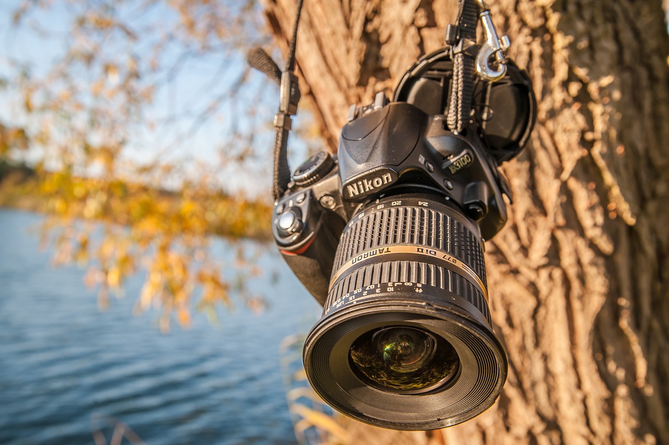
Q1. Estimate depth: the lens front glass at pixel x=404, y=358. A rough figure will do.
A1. 34 centimetres

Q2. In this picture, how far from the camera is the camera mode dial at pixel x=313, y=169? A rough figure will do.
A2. 40 centimetres

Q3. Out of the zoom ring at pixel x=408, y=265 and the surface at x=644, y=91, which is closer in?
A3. the zoom ring at pixel x=408, y=265

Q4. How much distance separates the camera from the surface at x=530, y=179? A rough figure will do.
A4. 50 centimetres

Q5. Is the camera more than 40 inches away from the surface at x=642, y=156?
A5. nope

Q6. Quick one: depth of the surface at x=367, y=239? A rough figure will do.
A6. 34 centimetres

